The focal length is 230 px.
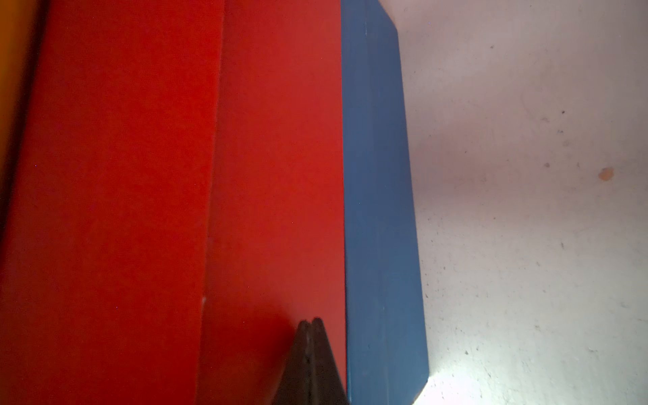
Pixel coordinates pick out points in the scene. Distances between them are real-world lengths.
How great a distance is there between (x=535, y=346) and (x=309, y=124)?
0.664 feet

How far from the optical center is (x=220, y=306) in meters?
0.07

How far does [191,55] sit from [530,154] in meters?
0.22

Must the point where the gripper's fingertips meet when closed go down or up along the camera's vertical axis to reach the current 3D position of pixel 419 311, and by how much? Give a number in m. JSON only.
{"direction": "down", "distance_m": 0.037}

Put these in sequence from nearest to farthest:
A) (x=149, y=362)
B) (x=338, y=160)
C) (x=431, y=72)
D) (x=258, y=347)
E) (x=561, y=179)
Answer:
(x=149, y=362)
(x=258, y=347)
(x=338, y=160)
(x=561, y=179)
(x=431, y=72)

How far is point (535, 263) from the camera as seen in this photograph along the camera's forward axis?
15.9cm

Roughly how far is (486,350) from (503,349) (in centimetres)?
1.1

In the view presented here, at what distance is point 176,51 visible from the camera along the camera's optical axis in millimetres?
66

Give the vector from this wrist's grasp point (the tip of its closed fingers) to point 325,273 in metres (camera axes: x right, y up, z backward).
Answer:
(0.005, 0.019, -0.012)

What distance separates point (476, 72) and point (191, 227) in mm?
251

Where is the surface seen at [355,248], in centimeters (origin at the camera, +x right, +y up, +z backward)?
(2.4, -2.5, -13.2)

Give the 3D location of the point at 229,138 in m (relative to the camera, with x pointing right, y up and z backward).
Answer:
(-0.028, 0.020, -0.075)

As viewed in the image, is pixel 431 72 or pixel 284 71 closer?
pixel 284 71

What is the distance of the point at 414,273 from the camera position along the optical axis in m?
0.20

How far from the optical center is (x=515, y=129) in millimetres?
177

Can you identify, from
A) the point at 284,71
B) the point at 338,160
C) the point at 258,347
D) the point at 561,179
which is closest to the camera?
the point at 258,347

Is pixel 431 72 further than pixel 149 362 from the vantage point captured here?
Yes

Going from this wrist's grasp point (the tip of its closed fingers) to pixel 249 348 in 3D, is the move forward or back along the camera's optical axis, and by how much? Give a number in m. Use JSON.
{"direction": "back", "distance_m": 0.020}

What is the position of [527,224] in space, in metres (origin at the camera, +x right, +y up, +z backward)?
(0.155, -0.015, -0.164)

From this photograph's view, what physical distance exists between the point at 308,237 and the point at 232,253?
0.122 feet

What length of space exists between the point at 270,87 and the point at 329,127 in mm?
41

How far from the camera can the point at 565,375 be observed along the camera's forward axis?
143mm

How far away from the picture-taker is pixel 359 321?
0.12 meters

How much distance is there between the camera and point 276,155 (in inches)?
3.63

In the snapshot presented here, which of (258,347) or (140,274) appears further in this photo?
(258,347)

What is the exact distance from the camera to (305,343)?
7.8cm

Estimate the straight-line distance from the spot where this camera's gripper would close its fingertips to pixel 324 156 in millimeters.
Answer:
77
